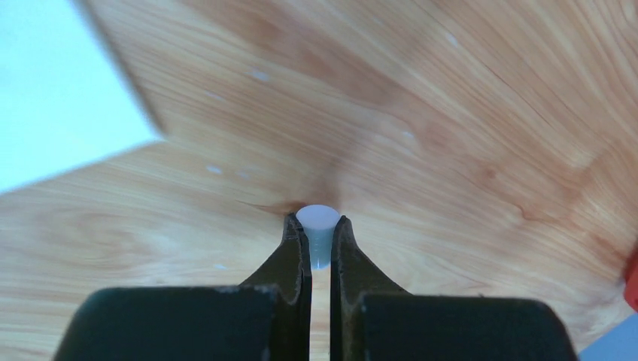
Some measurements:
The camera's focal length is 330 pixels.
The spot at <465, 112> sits 14.5 cm from the camera.
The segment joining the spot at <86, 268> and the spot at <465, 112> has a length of 17.6 cm.
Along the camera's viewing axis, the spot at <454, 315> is 3.1 cm out.
